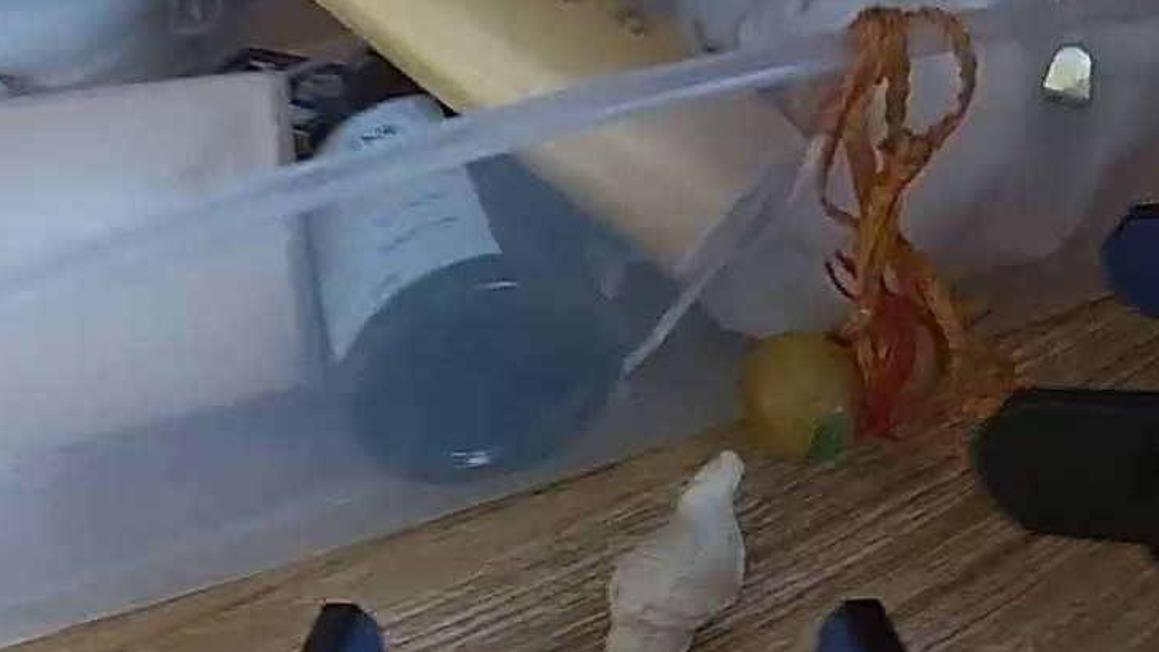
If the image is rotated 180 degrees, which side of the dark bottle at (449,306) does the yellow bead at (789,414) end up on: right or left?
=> left
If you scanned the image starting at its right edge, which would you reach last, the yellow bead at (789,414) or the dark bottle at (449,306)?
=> the dark bottle
